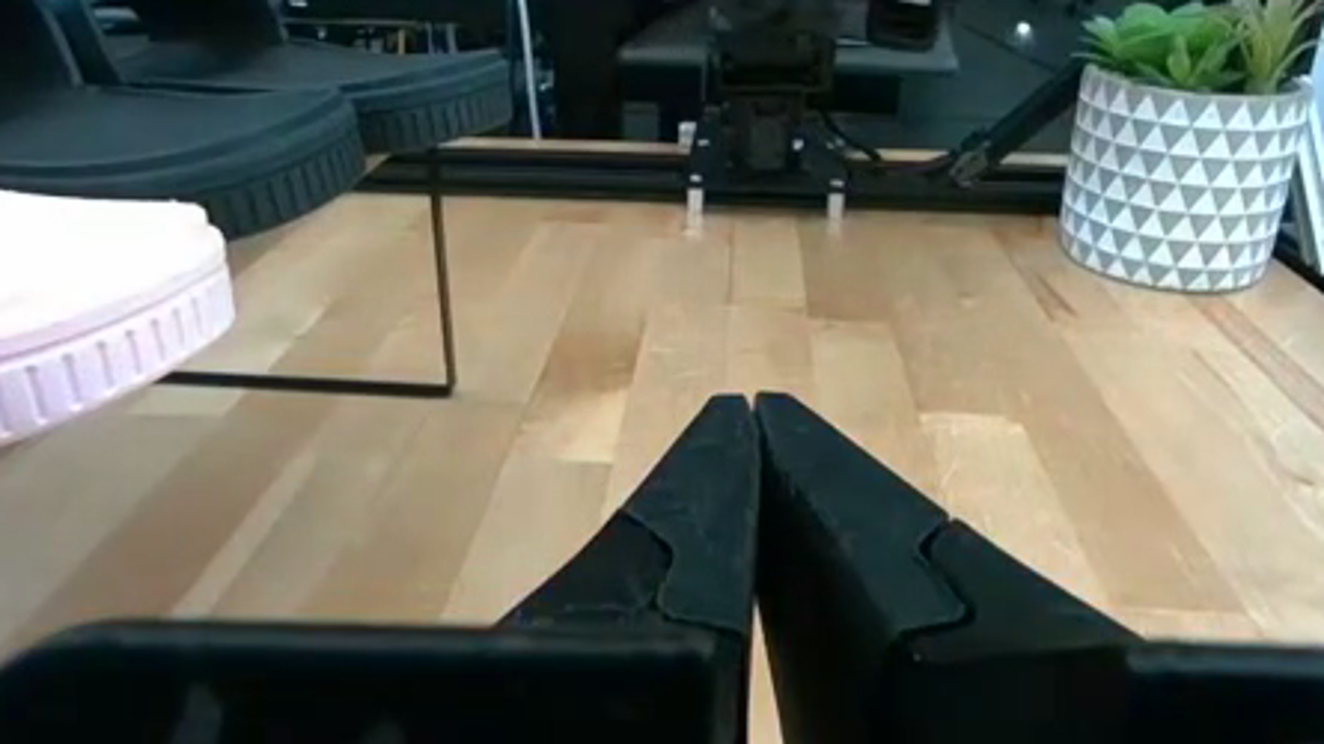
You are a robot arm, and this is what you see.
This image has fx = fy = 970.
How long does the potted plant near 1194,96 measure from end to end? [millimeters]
approx. 185 mm
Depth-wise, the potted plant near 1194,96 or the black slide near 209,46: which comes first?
the black slide
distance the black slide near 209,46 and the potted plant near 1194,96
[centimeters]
approx. 55.1 cm
